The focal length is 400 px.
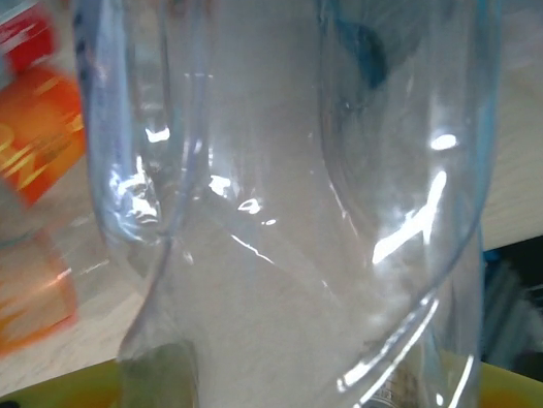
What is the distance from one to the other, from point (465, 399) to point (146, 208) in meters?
0.254

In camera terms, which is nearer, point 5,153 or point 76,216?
point 5,153

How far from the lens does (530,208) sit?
0.321 m

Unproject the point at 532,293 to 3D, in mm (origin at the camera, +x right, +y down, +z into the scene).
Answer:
(410, 141, 607)

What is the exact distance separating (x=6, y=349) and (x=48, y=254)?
0.162ft

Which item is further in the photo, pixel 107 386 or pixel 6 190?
pixel 6 190

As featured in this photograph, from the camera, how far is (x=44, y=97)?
242 millimetres

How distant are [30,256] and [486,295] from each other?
1.783 feet

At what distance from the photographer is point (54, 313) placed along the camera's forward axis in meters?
0.209

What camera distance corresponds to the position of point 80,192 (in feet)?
0.962

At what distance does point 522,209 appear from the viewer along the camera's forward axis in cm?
32.5

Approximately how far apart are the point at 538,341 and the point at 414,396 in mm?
642

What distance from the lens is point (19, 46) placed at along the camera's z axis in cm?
25.8

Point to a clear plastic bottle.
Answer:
[296, 206]

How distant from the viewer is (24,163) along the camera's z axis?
227mm

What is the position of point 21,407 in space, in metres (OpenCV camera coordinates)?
(-0.039, 0.032, 0.063)

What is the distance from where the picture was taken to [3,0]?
25.3 cm

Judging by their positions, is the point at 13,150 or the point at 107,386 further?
the point at 13,150
